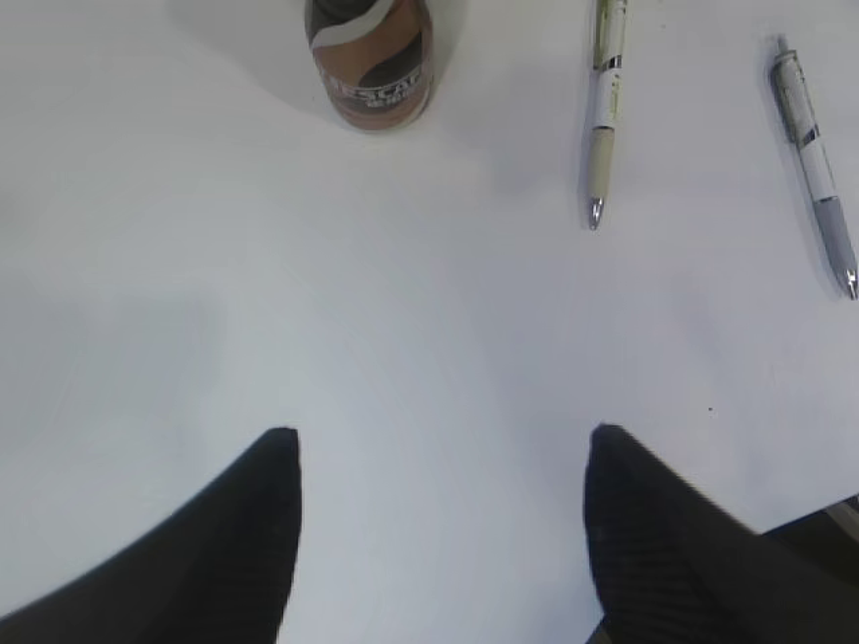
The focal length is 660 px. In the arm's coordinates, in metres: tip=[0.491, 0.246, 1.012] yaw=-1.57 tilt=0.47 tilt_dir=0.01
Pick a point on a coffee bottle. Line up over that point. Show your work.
Coffee bottle: at (371, 46)
Where the gripper would land: (437, 403)
Gap right in the image ≈ -0.029 m
Gap up in the image ≈ 0.150 m
Image right, in the arm's axes = (cos(yaw), sin(yaw)) = (cos(-1.57), sin(-1.57)) = (0.001, -1.000)
Image up, in the arm's axes = (-sin(yaw), cos(yaw)) = (1.000, 0.001)
Move = gap right × image right + gap up × image up = -0.029 × (0.001, -1.000) + 0.150 × (1.000, 0.001) = (0.150, 0.029) m
Goal = tip + move = (0.491, 0.246) + (0.150, 0.029) = (0.641, 0.275) m
Length of the move = √(0.150² + 0.029²) = 0.153 m
Lined up already (within 0.02 m)? 0.153 ≥ 0.02, so no
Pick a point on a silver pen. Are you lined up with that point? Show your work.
Silver pen: at (788, 81)
Where the gripper would land: (437, 403)
Gap right in the image ≈ 0.192 m
Gap up in the image ≈ 0.178 m
Image right, in the arm's axes = (cos(yaw), sin(yaw)) = (cos(-1.57), sin(-1.57)) = (0.001, -1.000)
Image up, in the arm's axes = (-sin(yaw), cos(yaw)) = (1.000, 0.001)
Move = gap right × image right + gap up × image up = 0.192 × (0.001, -1.000) + 0.178 × (1.000, 0.001) = (0.178, -0.192) m
Goal = tip + move = (0.491, 0.246) + (0.178, -0.192) = (0.669, 0.054) m
Length of the move = √(0.178² + (-0.192)²) = 0.262 m
Lined up (within 0.02 m)? 0.262 ≥ 0.02, so no
